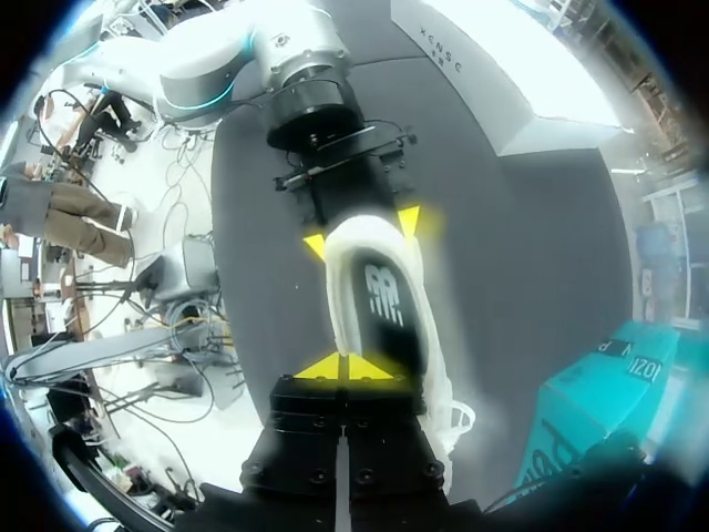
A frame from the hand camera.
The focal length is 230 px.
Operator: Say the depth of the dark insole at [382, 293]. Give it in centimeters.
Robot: The dark insole at [382, 293] sits about 21.0 cm away.
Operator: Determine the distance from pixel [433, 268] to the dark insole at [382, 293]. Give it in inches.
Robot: About 2.9 in, straight-line.
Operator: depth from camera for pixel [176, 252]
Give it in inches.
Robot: 31.3 in.
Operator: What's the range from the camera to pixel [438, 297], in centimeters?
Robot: Around 24.1 cm.
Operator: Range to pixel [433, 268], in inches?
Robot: Around 9.5 in.
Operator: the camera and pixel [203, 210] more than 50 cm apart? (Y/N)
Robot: Y
